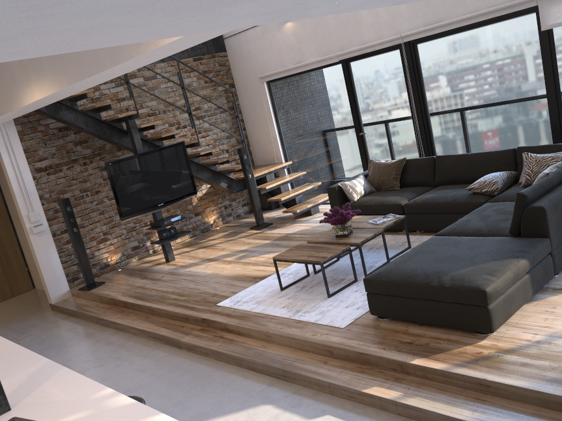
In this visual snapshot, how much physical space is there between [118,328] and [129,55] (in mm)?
3678

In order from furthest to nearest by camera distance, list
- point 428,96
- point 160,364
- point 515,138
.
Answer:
point 428,96 > point 515,138 > point 160,364

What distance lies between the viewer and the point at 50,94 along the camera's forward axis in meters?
4.22

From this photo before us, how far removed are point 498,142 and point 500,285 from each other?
3.45m

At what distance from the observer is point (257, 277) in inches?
244

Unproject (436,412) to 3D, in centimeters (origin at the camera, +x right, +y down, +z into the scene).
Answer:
(89, 115, 328)

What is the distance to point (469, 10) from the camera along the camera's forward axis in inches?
256

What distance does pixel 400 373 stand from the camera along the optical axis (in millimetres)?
3780

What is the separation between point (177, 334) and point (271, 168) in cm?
413

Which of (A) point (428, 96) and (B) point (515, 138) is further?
(A) point (428, 96)

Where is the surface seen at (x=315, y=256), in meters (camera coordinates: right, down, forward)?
(0.31, 0.41, 5.22)

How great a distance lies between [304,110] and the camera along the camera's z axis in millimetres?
8772

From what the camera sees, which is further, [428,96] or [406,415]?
[428,96]

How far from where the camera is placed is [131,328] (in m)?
5.92

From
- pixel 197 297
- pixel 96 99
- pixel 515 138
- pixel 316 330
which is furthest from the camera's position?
pixel 96 99

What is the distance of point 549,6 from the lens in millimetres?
5922

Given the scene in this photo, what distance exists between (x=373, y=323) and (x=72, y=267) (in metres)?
4.78

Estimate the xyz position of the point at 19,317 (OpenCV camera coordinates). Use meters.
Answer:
(-3.50, 1.43, 7.57)

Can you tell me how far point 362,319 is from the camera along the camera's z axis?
4.51 meters

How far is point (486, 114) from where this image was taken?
682 cm

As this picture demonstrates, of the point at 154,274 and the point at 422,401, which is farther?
the point at 154,274

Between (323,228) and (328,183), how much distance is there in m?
1.43

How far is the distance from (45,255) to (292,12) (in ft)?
21.7
